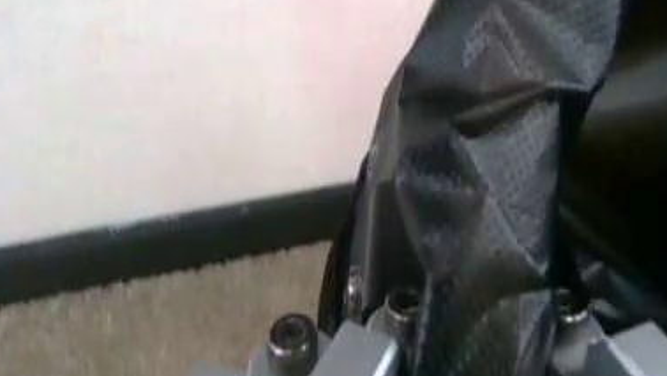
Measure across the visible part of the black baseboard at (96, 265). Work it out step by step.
True size ≈ 4.5 cm
Endpoints: (89, 231), (100, 284)
Size in the image = √((100 − 89)² + (284 − 231)²) = 54 px
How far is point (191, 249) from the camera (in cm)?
50.2
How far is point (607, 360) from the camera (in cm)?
8.2
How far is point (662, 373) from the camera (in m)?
0.077
